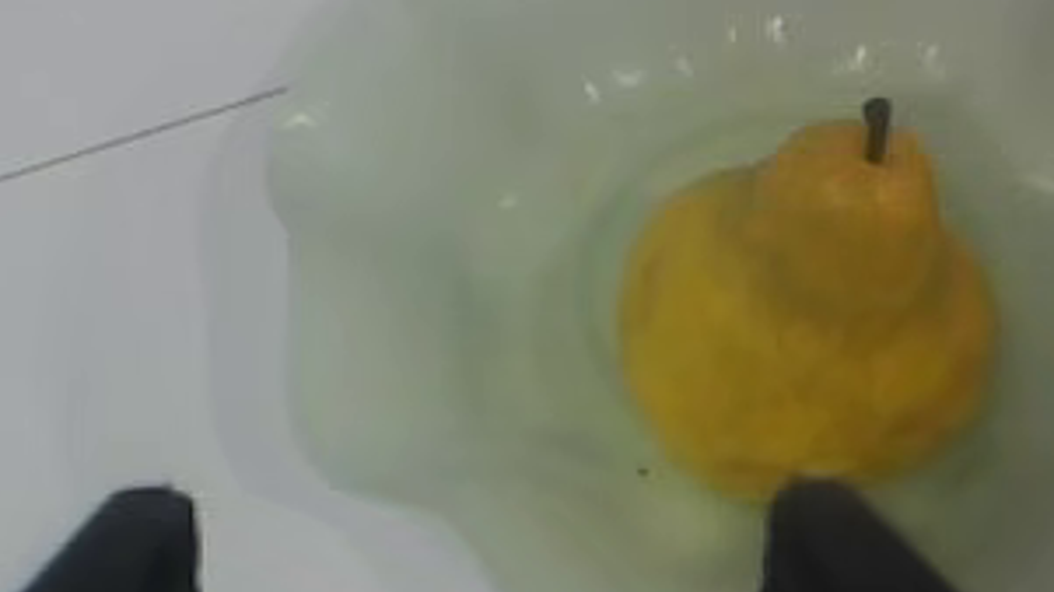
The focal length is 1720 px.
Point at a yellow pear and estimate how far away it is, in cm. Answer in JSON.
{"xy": [803, 299], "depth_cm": 32.1}
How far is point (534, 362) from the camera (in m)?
0.400
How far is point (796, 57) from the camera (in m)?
0.430
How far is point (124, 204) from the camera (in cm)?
45.5
